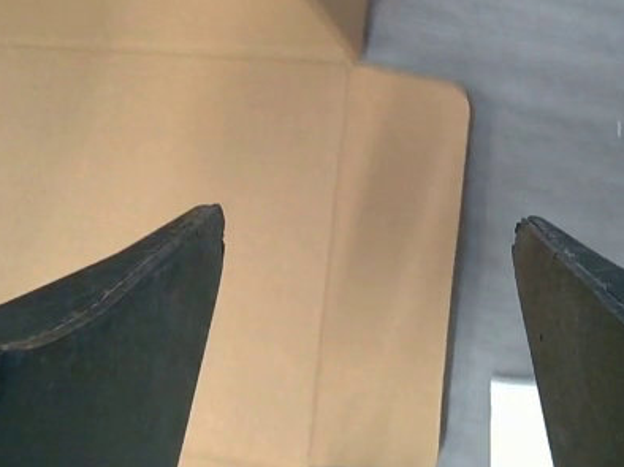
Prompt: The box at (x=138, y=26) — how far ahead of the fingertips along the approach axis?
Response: Around 159 mm

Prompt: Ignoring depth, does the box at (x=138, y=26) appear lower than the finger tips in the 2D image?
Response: No

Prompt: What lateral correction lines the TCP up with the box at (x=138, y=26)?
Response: 115 mm to the left

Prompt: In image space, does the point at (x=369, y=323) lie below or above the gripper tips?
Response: Below

